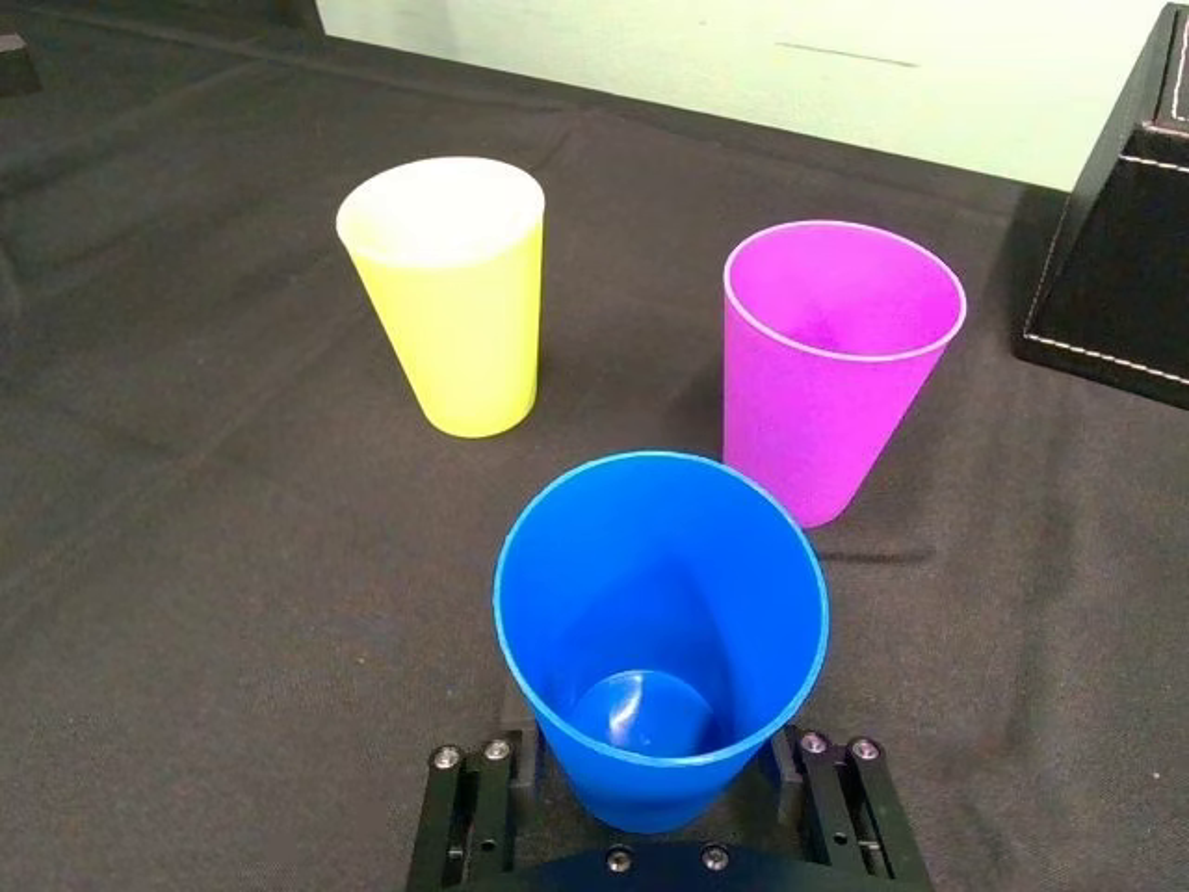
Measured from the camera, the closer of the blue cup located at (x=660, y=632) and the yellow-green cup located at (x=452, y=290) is the blue cup.
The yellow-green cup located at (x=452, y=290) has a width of 57 mm.
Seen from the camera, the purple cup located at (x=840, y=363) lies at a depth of 176 mm.
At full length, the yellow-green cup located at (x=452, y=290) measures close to 93 mm.
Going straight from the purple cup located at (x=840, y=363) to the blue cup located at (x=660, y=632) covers 80 mm.
